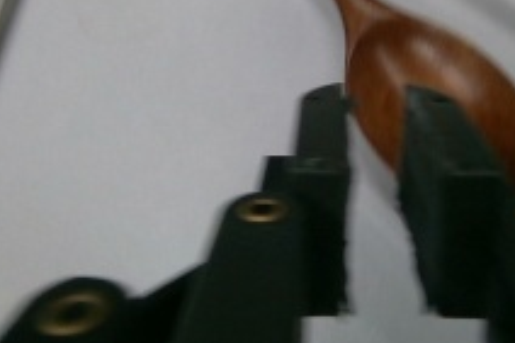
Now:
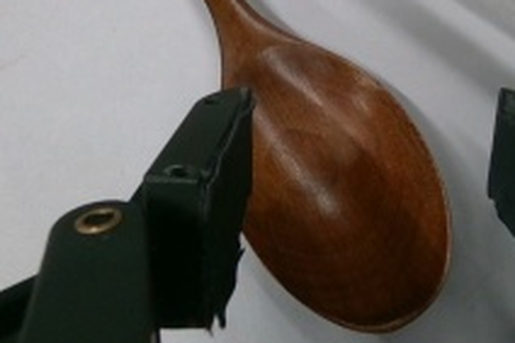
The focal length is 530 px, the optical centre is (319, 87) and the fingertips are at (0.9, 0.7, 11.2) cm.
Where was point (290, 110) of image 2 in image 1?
[406, 67]
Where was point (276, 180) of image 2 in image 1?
[397, 120]
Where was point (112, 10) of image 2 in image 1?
out of view
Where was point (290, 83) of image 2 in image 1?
[404, 49]
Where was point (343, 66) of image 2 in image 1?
[442, 34]
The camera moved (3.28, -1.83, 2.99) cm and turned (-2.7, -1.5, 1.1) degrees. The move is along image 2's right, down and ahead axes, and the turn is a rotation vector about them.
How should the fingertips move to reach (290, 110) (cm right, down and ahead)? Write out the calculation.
In image 1: (406, 67)
Lens distortion: small
Without the rotation = (406, 67) rotated by (2.7, 1.5, -1.1) degrees = (420, 40)
Disparity in x = 420 - 290 = 130 px
Pixels from centre = 420 - 319 = 101 px
Depth = (focal length · move right - pixels from centre · move ahead) / disparity = (530 · 3.28 - 101 · 2.99) / 130 = (1738.4 - 301.99) / 130 = 1436.41 / 130 = 11.0 cm
Right of the camera = (x - centre x) · depth / focal length = (290 - 319) · 11.0 / 530 = -0.6 cm
Down from the camera = (y - centre y) · depth / focal length = (110 - 87) · 11.0 / 530 = 0.5 cm
From the fingertips = (right, down, depth) - fingertips = (-0.6, 0.5, 11.0) - (0.9, 0.7, 11.2) = (-1.5, -0.2, -0.2) cm
Would the fingertips close on that exact spot? yes
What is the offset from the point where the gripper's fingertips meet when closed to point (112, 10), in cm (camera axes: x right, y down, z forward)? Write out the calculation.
In image 1: out of view, so can't triangulate
Estimated depth ≈ 15.0 cm
Right of the camera = (x - centre x) · depth / focal length = (112 - 319) · 15.0 / 530 = -5.9 cm
Down from the camera = (y - centre y) · depth / focal length = (10 - 87) · 15.0 / 530 = -2.2 cm
From the fingertips = (right, down, depth) - fingertips = (-5.9, -2.2, 15.0) - (0.9, 0.7, 11.2) = (-6.8, -2.9, 3.8) cm
Would the fingertips close on that exact spot? no
